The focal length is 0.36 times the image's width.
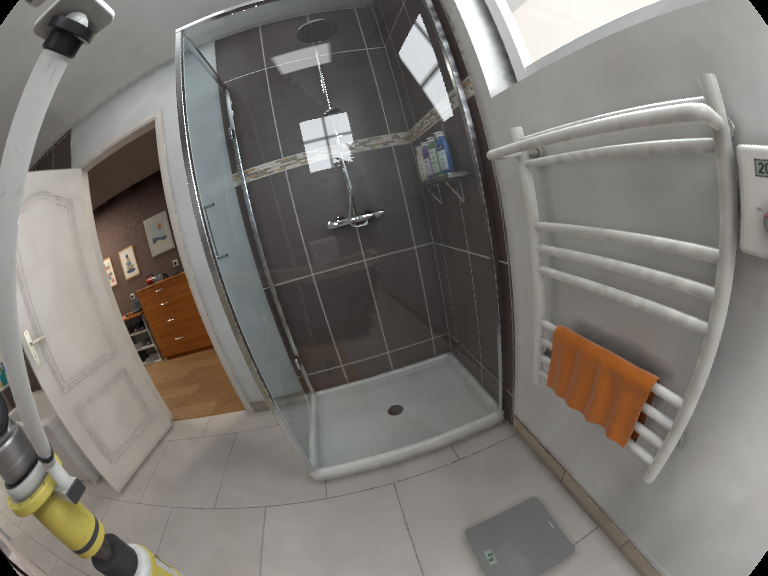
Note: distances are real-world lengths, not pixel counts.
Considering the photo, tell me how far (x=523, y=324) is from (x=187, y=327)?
349.4 cm

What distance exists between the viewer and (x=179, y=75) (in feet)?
1.885

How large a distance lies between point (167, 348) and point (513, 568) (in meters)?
3.970

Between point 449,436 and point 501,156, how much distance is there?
3.739ft

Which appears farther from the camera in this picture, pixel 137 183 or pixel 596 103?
pixel 137 183

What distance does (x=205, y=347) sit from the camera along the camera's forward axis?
2969 mm

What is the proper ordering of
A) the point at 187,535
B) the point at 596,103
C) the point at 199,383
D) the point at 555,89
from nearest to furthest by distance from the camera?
the point at 596,103, the point at 555,89, the point at 187,535, the point at 199,383

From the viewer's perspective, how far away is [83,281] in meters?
1.048

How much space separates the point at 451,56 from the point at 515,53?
24.4 centimetres

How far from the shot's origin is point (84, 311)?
1032 millimetres

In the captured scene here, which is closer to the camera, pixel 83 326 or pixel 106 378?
pixel 83 326

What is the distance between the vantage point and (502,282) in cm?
98.2

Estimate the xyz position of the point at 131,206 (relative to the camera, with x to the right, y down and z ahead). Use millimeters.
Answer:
(-3510, -1133, 2657)

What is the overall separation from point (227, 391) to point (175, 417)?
21.08 inches

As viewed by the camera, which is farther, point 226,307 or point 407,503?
point 407,503

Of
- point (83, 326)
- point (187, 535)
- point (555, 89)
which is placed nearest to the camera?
point (555, 89)

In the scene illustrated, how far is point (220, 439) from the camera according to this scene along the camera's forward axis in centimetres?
141.2

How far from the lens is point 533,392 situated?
36.50 inches

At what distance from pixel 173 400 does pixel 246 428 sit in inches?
44.37

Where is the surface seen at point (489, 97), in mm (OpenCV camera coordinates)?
(330, -596, 693)

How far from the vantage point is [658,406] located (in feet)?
1.210

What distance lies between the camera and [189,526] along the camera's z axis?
2.492ft

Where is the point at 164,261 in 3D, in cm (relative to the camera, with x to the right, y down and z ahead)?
(-296.6, -35.8, 296.7)
